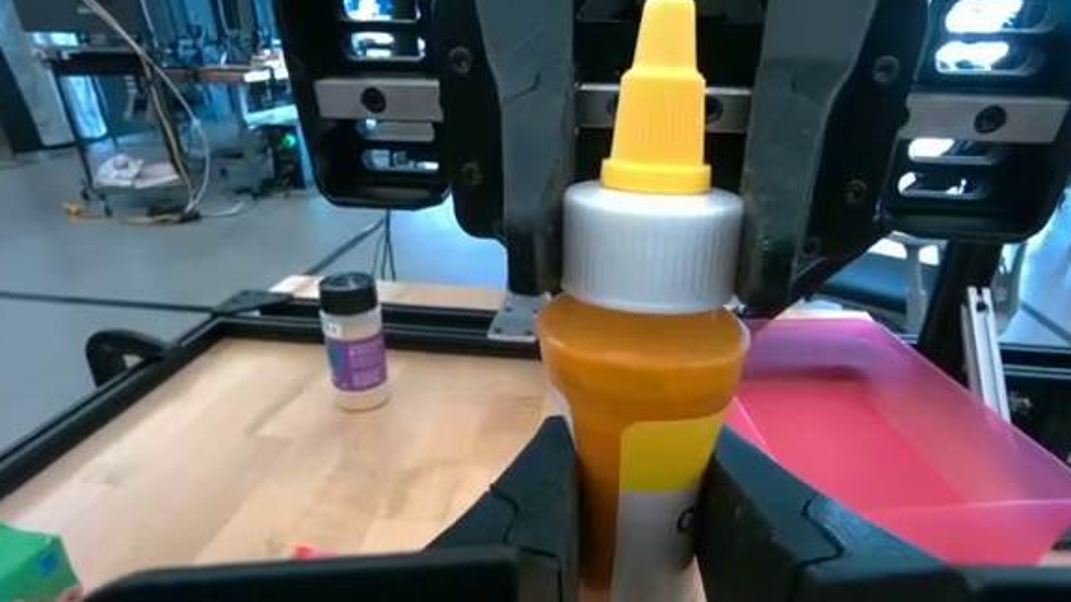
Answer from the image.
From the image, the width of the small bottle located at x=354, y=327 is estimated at 1.6 in.
